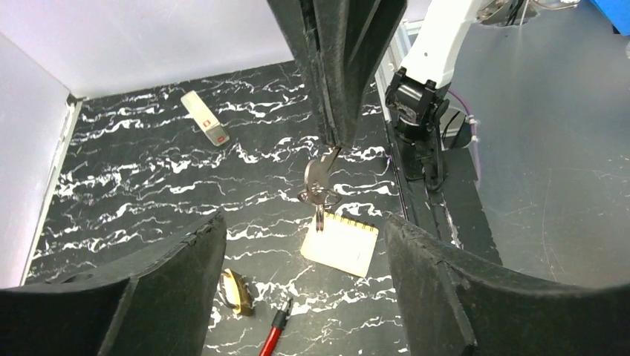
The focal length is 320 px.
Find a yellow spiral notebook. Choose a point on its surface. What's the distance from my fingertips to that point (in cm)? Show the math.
Where the fingertips would meet: at (304, 219), depth ≈ 14.9 cm
Yellow spiral notebook: at (337, 248), depth ≈ 51.0 cm
Ahead = object depth − fingertip depth = 51.0 − 14.9 = 36.1 cm
Right of the fingertips ≈ 4.8 cm
Down from the fingertips ≈ 8.9 cm
Total distance = √(ahead² + right² + down²) = √(36.1² + 4.8² + 8.9²) = 37.5 cm
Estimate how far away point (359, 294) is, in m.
0.48
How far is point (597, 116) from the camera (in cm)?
54.3
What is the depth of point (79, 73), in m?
0.76
